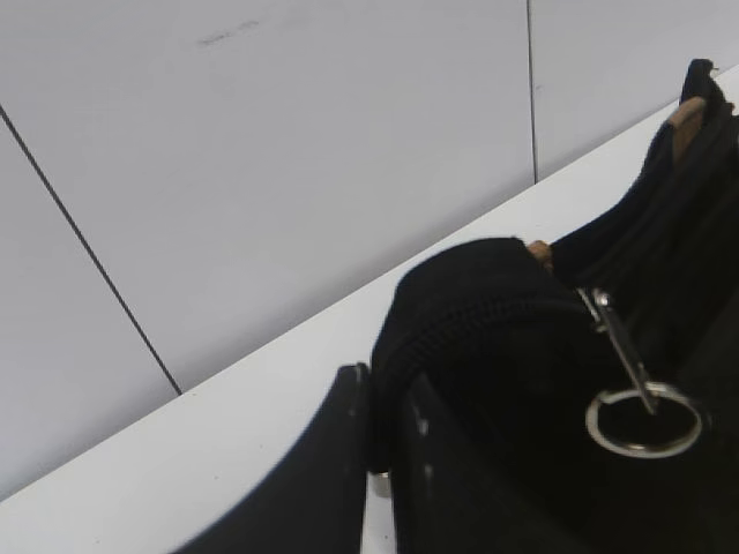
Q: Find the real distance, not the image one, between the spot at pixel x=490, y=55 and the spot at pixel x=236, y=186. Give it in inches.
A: Straight line: 9.8 in.
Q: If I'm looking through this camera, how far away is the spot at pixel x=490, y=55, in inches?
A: The depth is 19.4 in.
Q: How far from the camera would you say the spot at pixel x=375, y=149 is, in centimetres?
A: Its depth is about 46.7 cm.
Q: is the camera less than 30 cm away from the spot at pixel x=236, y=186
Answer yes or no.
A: no
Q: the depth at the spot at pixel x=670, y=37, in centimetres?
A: 62.9 cm from the camera.
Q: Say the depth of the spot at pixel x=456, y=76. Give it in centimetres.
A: 48.3 cm from the camera.
